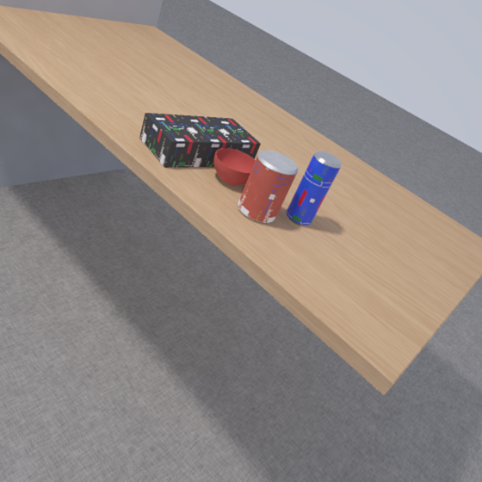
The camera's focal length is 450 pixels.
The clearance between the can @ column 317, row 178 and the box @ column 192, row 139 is 15.9 cm.
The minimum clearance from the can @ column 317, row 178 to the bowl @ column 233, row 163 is 8.3 cm.
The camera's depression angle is 33 degrees.
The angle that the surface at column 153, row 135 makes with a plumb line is 0 degrees.
